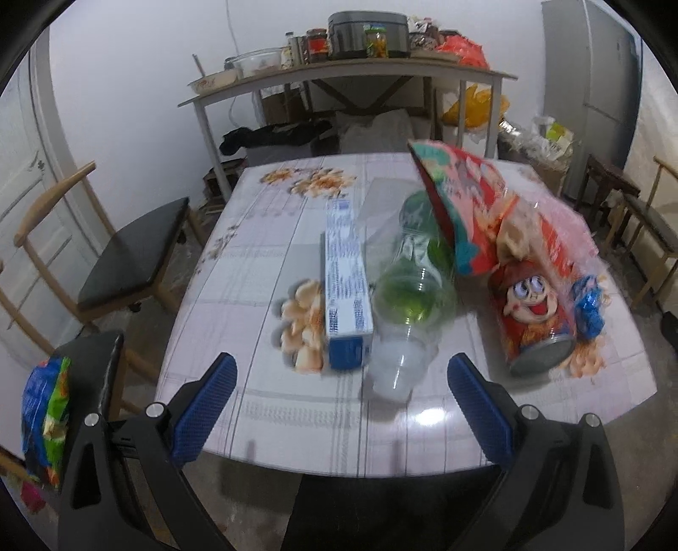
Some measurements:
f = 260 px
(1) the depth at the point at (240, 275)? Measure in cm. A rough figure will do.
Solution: 29 centimeters
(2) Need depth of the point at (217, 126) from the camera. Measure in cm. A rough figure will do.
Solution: 105 centimeters
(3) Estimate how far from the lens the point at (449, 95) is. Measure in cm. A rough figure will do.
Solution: 136 centimeters
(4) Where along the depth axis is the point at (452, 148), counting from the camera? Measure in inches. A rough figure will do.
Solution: 8 inches
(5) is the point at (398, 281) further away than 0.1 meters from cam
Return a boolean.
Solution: True
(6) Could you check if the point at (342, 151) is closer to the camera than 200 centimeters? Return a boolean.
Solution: True
